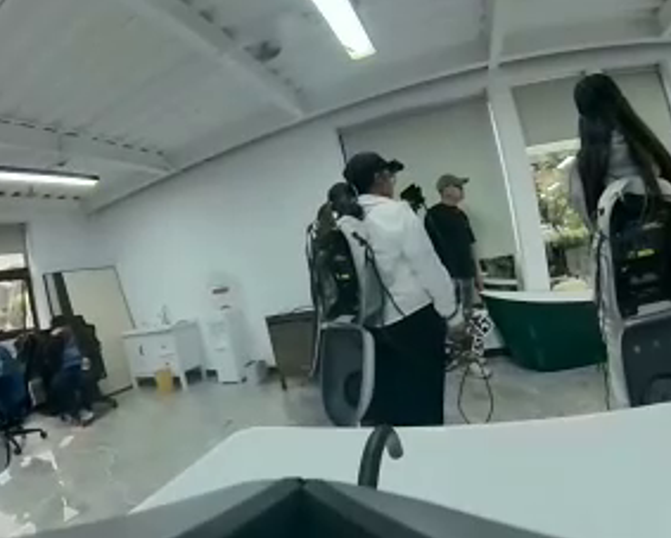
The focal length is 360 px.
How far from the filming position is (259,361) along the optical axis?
3786 millimetres

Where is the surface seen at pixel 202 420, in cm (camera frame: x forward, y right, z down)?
(272.3, -111.4, 127.1)

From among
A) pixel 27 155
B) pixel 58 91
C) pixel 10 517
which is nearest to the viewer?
pixel 10 517

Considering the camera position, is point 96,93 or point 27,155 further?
point 27,155

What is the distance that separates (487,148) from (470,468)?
318.6cm

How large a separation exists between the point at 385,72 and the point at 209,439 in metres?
3.50

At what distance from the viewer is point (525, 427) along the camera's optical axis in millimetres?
875

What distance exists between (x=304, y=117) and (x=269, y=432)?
3.12m

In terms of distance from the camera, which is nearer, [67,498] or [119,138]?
[67,498]

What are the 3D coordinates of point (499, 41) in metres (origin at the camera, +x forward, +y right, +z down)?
(2.624, 1.347, -1.880)

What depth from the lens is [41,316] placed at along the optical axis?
12.260 ft

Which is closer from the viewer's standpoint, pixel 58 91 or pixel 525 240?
pixel 58 91

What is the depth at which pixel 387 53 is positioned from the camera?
294.0cm

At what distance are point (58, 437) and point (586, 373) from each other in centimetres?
450.0

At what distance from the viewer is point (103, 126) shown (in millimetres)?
2867

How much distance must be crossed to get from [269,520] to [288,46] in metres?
3.09

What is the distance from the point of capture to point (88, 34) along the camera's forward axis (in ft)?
5.79

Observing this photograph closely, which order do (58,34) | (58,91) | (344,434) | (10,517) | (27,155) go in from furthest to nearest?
1. (27,155)
2. (58,91)
3. (58,34)
4. (10,517)
5. (344,434)

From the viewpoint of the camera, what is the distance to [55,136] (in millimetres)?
2627

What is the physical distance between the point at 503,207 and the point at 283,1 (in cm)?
252.8

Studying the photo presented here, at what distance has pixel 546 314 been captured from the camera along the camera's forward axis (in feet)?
8.20

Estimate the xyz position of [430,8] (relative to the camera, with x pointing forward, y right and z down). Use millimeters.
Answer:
(2389, 722, -1952)

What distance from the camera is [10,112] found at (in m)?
2.11
